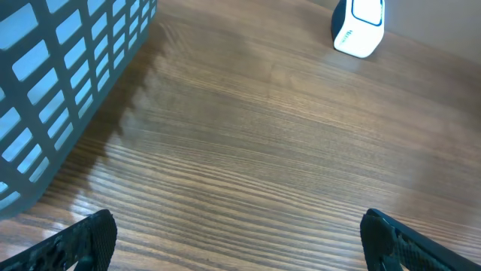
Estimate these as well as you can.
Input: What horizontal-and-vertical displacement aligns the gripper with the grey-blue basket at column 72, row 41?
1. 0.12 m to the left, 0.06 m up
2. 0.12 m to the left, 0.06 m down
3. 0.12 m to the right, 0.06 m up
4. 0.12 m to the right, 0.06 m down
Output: 1
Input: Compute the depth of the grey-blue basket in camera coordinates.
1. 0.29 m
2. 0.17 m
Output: 2
